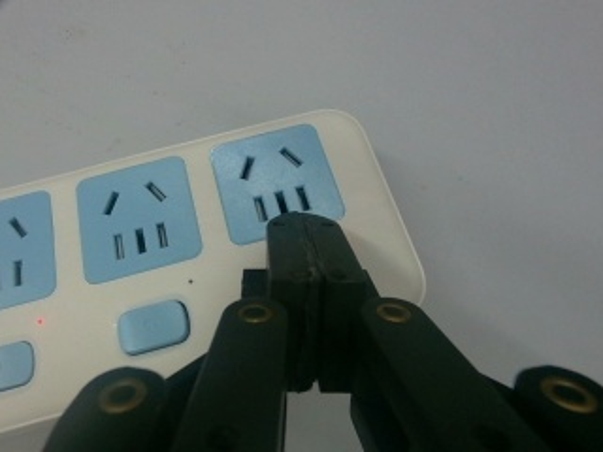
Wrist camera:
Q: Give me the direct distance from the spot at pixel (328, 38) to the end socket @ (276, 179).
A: 0.093 m
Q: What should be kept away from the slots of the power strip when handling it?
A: Metal objects and liquids
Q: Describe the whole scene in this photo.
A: A power strip with several outlets and buttons lies on a plain, pale surface, running off the left side of the view. A dark gripper reaches in from the bottom, with its closed tips near the outlet at the right end.
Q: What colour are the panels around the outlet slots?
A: The panels are light blue.
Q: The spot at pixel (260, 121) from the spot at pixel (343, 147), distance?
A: 0.051 m
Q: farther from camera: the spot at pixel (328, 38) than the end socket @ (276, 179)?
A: yes
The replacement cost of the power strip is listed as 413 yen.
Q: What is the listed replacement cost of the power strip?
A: 413 yen
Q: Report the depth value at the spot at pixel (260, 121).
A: 0.164 m
